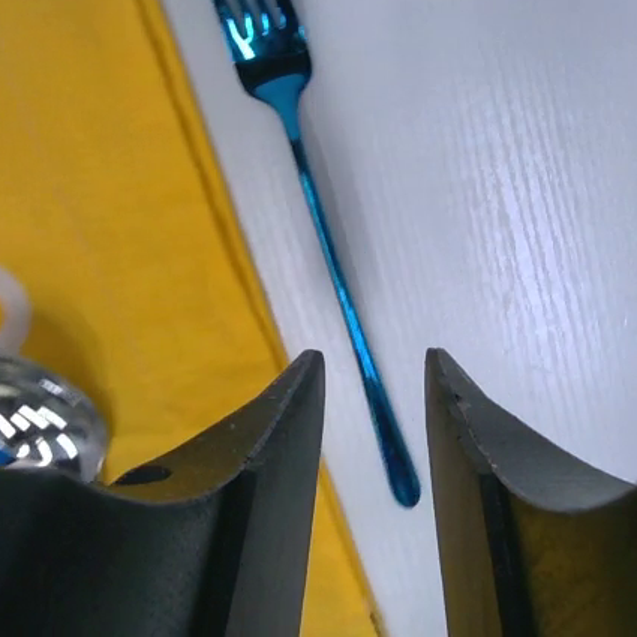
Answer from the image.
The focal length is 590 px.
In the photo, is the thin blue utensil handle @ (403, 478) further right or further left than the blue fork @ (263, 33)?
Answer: Right.
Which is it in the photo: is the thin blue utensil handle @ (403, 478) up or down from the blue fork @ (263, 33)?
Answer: Down.
